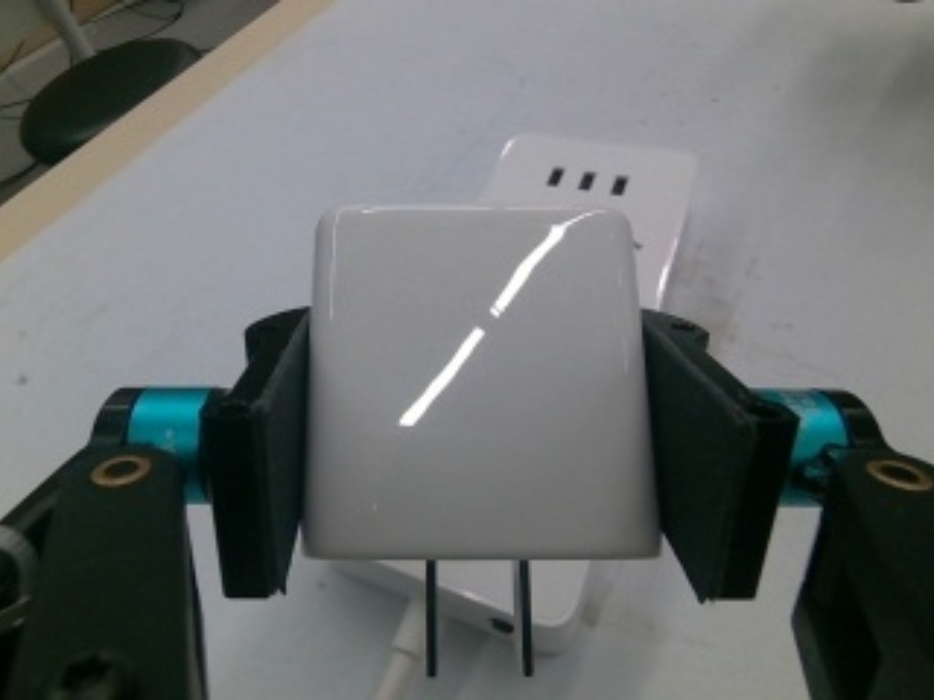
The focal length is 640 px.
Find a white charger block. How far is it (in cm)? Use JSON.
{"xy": [483, 441], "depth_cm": 9.0}
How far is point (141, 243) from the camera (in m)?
0.354
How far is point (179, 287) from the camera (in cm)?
32.6
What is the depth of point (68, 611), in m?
0.052
